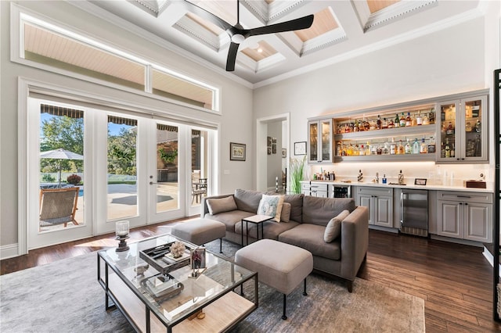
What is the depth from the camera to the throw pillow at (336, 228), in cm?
222.9
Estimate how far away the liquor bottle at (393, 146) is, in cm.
422.7
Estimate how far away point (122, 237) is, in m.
2.15
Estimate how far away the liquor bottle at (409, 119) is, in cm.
402.0
